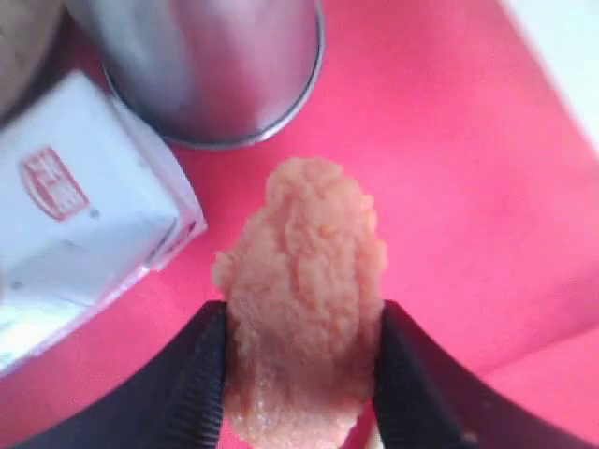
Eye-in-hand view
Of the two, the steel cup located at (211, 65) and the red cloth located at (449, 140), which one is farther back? the red cloth
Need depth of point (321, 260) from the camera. 3.9 inches
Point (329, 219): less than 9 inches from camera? yes
